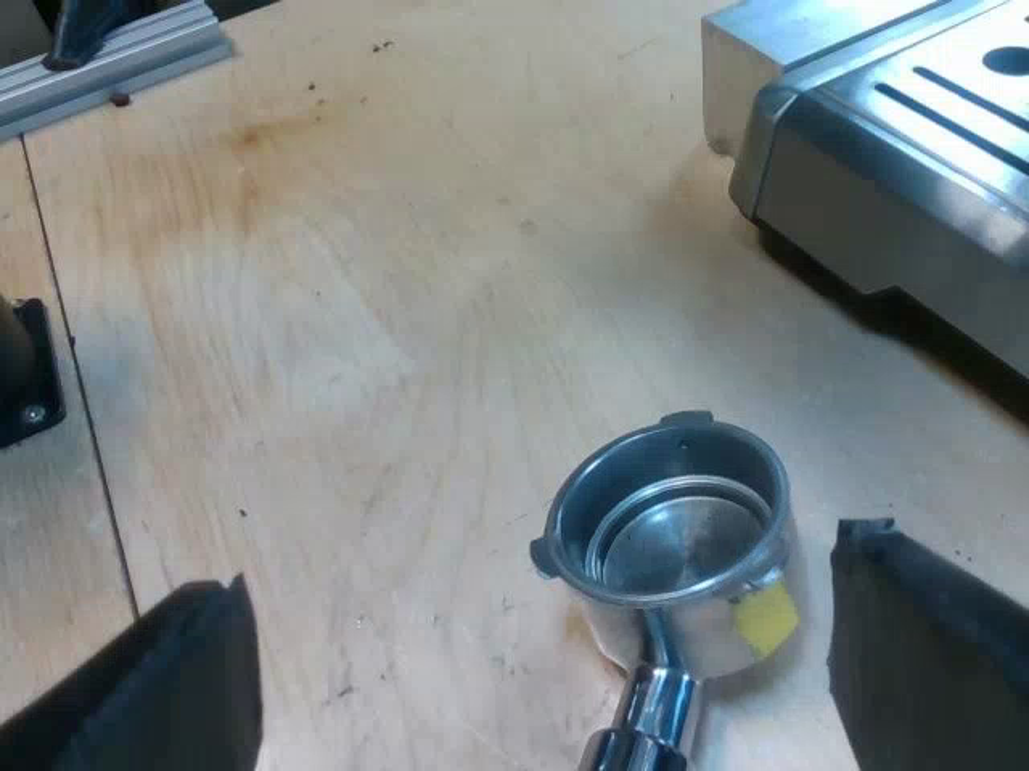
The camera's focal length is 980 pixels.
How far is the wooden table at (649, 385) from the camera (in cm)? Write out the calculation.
Real size ≈ 31.0 cm
Edge pixels: (65, 385), (970, 385)
Size in pixels = 970 - 65 = 905 px
Distance = focal length × real size / size in pixels = 980 × 31.0 / 905 = 33.6 cm
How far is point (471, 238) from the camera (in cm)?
39.0
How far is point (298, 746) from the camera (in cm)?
25.0
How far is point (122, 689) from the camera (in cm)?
7.8
